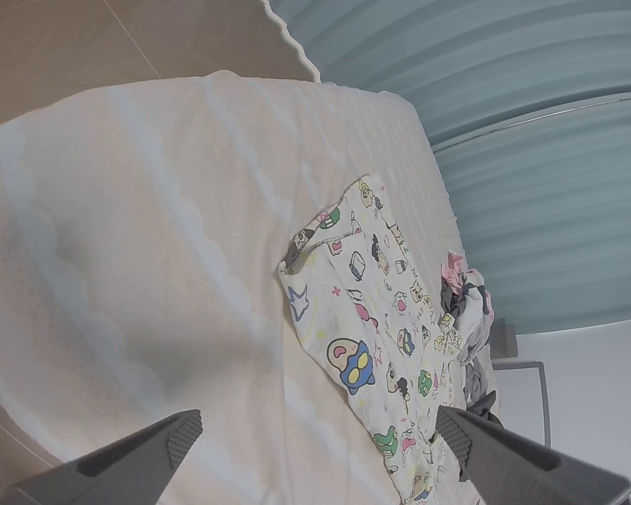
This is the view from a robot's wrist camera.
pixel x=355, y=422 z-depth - 20.2 centimeters
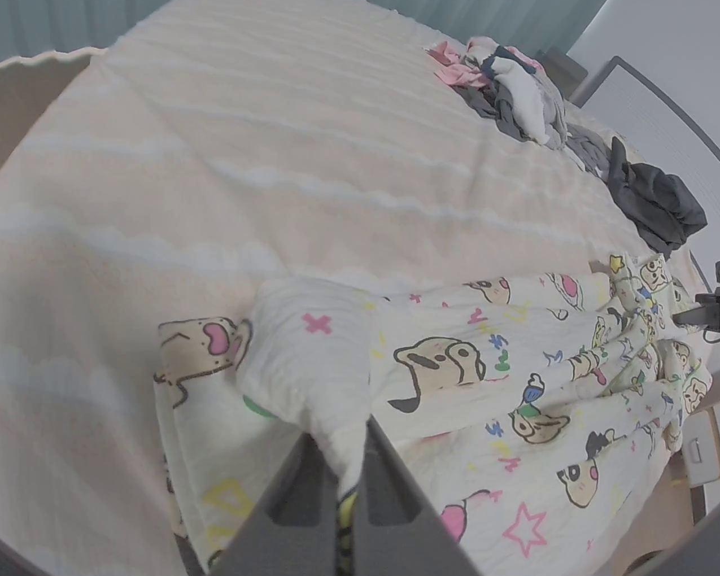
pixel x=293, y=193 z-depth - 18.2 centimeters
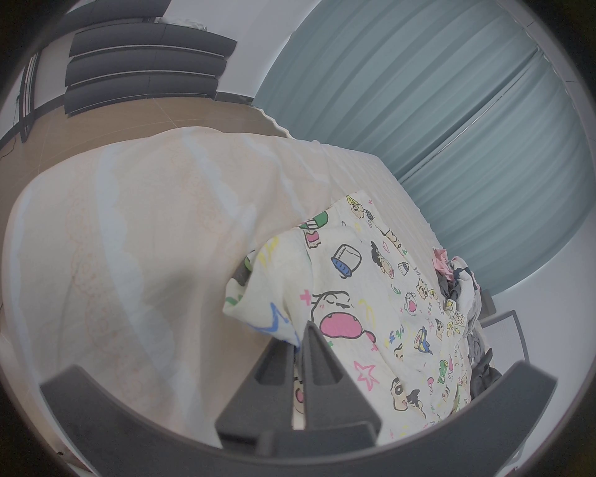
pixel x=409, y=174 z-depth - 109.0 centimeters
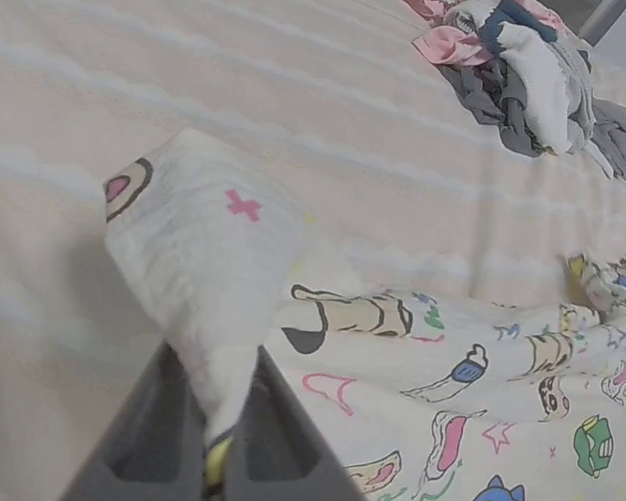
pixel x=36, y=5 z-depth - 20.7 centimeters
